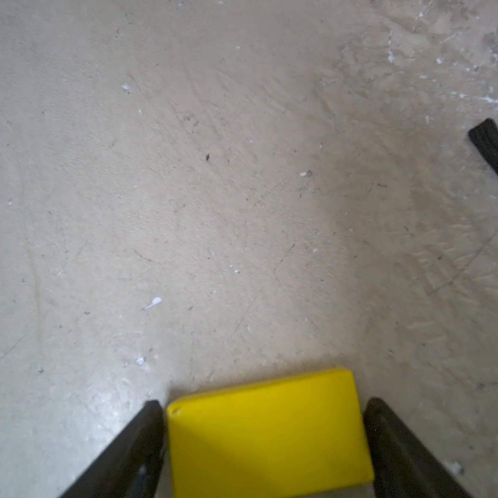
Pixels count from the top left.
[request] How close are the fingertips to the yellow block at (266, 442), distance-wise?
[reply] About 1.0 cm.
